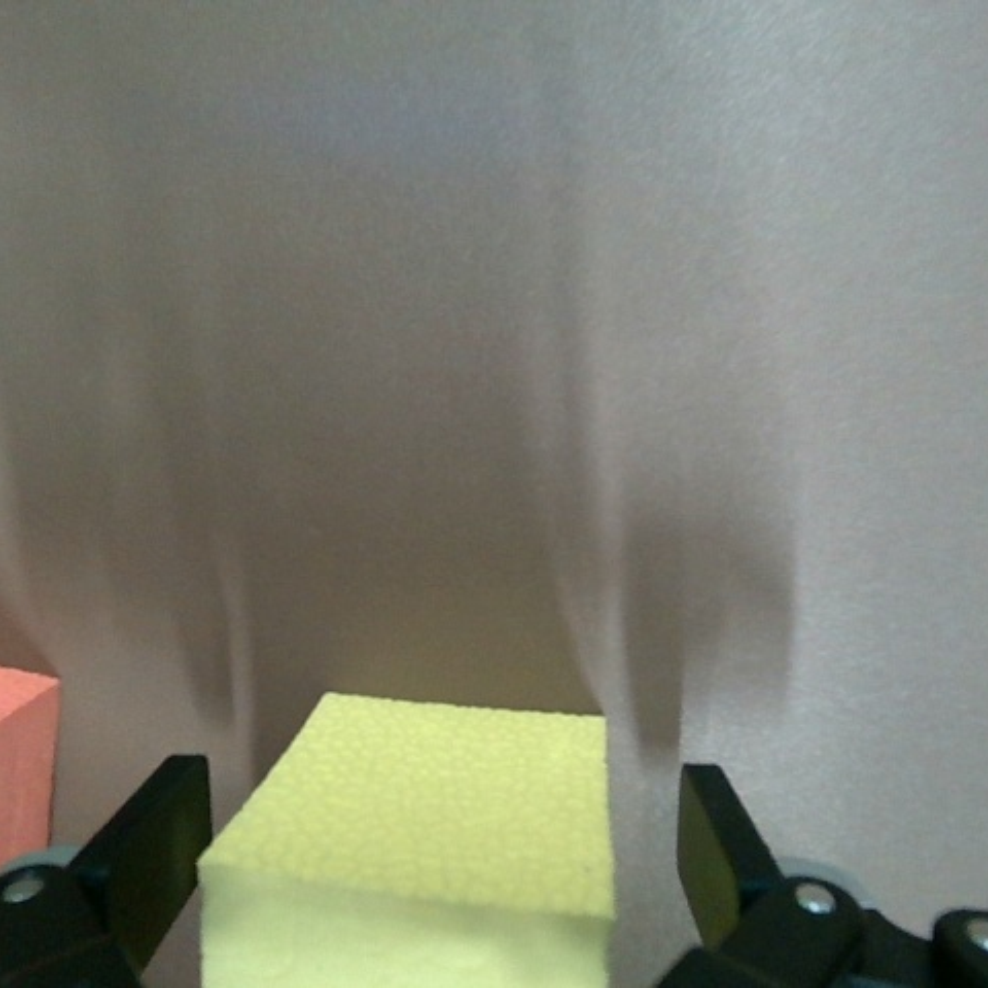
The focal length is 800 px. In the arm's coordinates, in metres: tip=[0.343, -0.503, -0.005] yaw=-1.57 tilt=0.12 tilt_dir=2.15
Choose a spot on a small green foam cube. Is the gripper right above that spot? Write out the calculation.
Small green foam cube: at (422, 842)
Going straight down, the gripper lands at: (450, 791)
Error right in the image ≈ 0.005 m (measured parallel to the ground, though from here the point appears left of the landing spot)
Error up in the image ≈ 0.019 m (measured parallel to the ground, though from here the point appears below the landing spot)
Image right, in the arm's axes = (cos(yaw), sin(yaw)) = (cos(-1.57), sin(-1.57)) = (0.001, -1.000)
Image up, in the arm's axes = (-sin(yaw), cos(yaw)) = (1.000, 0.001)
Move = error right × image right + error up × image up = 0.005 × (0.001, -1.000) + 0.019 × (1.000, 0.001) = (0.019, -0.005) m
New position = tip + move = (0.343, -0.503) + (0.019, -0.005) = (0.362, -0.508) m
Distance to move = √(0.019² + (-0.005)²) = 0.01965 m
Lined up (within 0.02 m)? 0.01965 < 0.02, so yes
